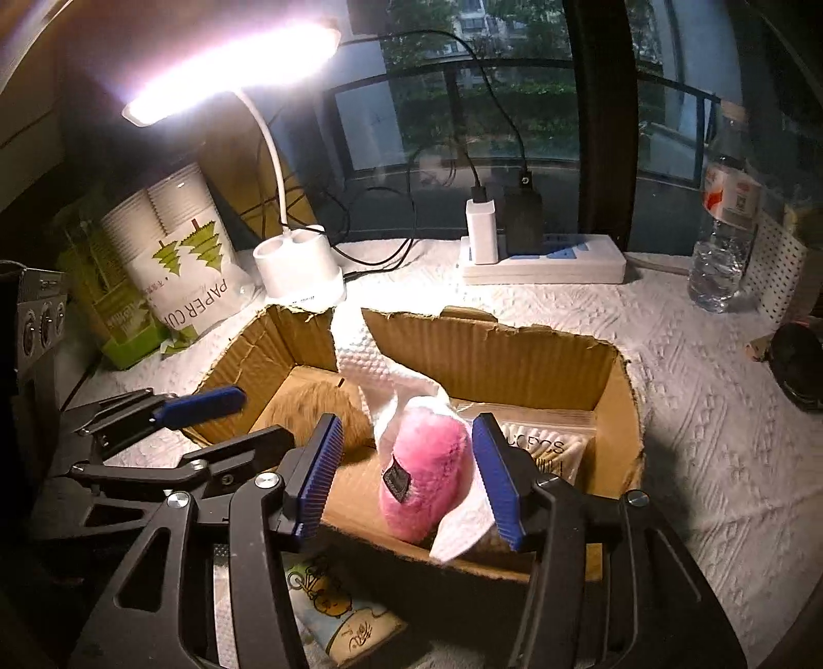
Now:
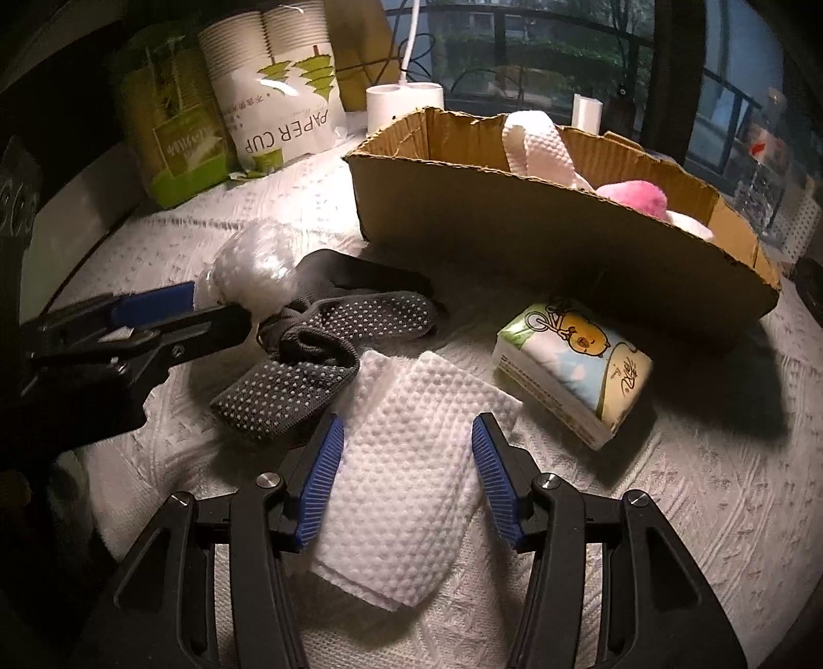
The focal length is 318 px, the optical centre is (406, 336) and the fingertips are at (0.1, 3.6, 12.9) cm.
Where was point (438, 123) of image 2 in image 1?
[284, 320]
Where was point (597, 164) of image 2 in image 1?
[439, 350]
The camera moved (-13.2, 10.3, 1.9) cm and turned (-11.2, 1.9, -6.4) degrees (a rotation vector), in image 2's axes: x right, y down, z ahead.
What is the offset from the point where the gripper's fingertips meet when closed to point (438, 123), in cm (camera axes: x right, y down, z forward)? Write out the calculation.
Match in image 1: (284, 320)
Lens distortion: too large to triangulate
Depth ≈ 21.9 cm
Right of the camera ≈ 2.6 cm
Down from the camera ≈ -17.6 cm
Offset = (right, down, depth) - fingertips = (2.6, -17.6, 21.9) - (0.1, 3.6, 12.9) = (2.5, -21.2, 9.0) cm
Between the fingers? no
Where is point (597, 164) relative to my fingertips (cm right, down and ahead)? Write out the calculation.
Match in image 1: (439, 350)
Lens distortion: too large to triangulate
Depth ≈ 18.6 cm
Right of the camera ≈ 14.7 cm
Down from the camera ≈ -13.2 cm
Offset = (right, down, depth) - fingertips = (14.7, -13.2, 18.6) - (0.1, 3.6, 12.9) = (14.6, -16.8, 5.7) cm
Between the fingers? no
